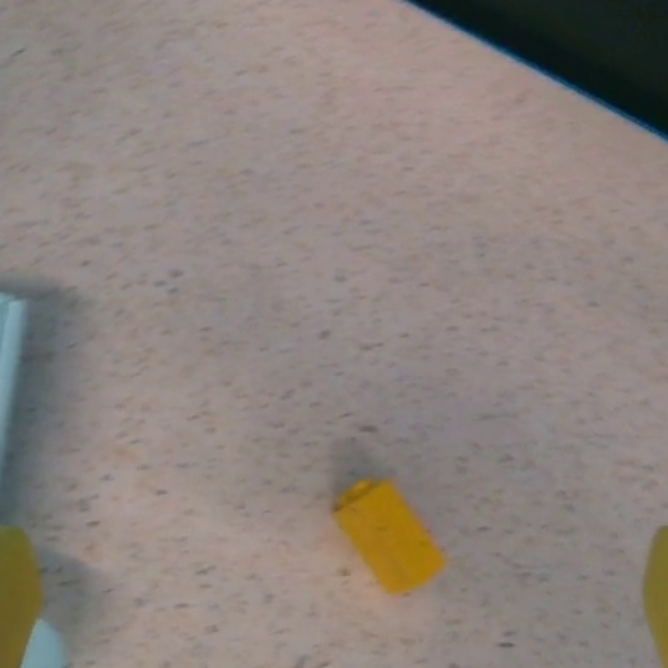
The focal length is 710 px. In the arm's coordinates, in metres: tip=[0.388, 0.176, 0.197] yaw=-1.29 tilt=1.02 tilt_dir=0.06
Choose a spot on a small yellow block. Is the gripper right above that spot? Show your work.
Small yellow block: at (389, 535)
Where the gripper would land: (162, 654)
Error right in the picture ≈ 0.073 m
Error up in the picture ≈ 0.038 m
Picture right, in the arm's axes = (cos(yaw), sin(yaw)) = (cos(-1.29), sin(-1.29)) = (0.277, -0.961)
Picture up, in the arm's axes = (-sin(yaw), cos(yaw)) = (0.961, 0.277)
Move = error right × picture right + error up × picture up = 0.073 × (0.277, -0.961) + 0.038 × (0.961, 0.277) = (0.057, -0.060) m
Goal = tip + move = (0.388, 0.176) + (0.057, -0.060) = (0.445, 0.116) m
Distance to move = √(0.057² + (-0.060)²) = 0.083 m
Lined up (within 0.02 m)? 0.083 ≥ 0.02, so no
